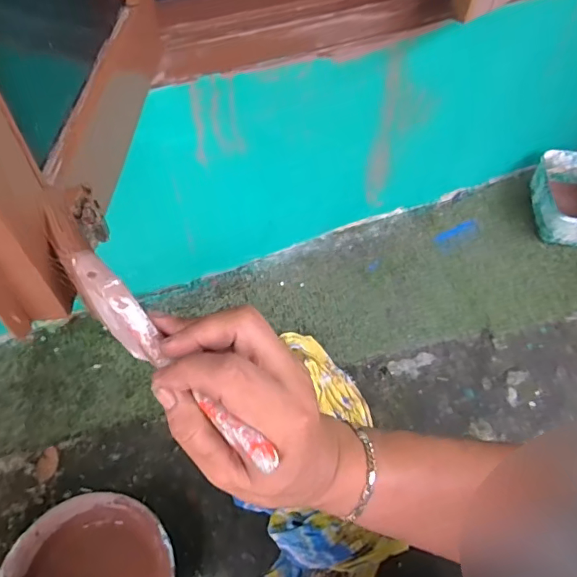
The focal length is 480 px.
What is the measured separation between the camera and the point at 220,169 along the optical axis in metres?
0.723

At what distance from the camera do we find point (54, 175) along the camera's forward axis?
0.311m

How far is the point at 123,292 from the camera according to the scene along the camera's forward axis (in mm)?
272

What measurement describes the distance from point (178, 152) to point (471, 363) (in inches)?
23.80

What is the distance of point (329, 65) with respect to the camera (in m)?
0.670

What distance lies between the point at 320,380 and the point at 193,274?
0.987 feet

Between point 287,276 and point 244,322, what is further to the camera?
point 287,276

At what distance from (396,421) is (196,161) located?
51.4cm

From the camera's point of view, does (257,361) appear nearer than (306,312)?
Yes

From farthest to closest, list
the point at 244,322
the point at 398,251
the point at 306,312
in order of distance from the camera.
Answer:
the point at 398,251 → the point at 306,312 → the point at 244,322

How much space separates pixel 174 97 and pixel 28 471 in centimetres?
57.8

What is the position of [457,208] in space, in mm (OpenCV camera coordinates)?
(372, -177, 1044)

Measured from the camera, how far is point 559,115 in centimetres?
105.8

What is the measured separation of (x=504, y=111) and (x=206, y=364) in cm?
104.2

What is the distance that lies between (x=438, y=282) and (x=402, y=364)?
0.636 ft

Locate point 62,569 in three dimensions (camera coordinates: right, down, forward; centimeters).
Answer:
(-29.1, 36.2, 62.0)

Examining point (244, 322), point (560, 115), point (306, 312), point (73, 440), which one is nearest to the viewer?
point (244, 322)

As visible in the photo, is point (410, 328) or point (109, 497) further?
point (410, 328)

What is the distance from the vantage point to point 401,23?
2.192 feet

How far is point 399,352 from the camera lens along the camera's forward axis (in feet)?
2.775

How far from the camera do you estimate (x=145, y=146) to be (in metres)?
0.650

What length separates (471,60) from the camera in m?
0.927

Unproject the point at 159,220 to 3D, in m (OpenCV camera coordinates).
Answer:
(-0.203, -0.107, 0.753)
